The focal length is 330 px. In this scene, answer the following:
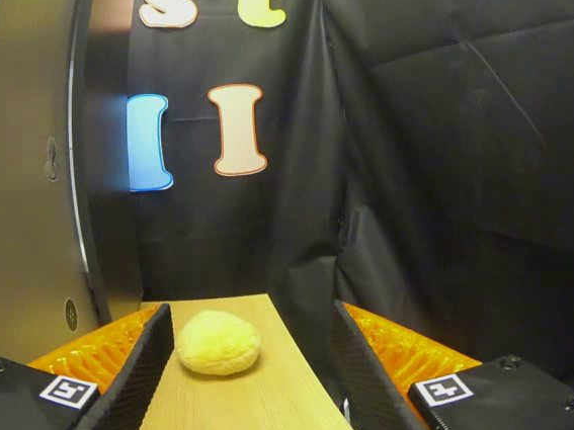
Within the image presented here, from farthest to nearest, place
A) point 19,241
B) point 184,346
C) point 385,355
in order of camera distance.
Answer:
1. point 184,346
2. point 19,241
3. point 385,355

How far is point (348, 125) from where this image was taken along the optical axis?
0.87 metres

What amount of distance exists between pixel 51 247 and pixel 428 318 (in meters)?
0.77

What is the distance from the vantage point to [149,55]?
28.29 inches

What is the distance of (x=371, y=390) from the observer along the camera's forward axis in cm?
9.2

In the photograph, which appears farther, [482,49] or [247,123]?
[247,123]

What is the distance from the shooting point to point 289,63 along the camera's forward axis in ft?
2.86

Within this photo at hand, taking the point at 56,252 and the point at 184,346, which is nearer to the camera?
the point at 56,252

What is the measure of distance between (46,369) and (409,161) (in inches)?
28.18

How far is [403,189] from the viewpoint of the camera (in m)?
0.72

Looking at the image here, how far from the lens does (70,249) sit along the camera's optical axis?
31.0 cm

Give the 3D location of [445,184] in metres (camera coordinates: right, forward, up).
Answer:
(0.310, 0.574, 0.057)

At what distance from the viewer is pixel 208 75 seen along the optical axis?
0.80m

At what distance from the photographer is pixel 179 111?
79.3 cm

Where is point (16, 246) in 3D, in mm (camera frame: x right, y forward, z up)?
(-212, 192, -38)

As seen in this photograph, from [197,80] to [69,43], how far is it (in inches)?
22.40

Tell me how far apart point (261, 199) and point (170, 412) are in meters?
0.68
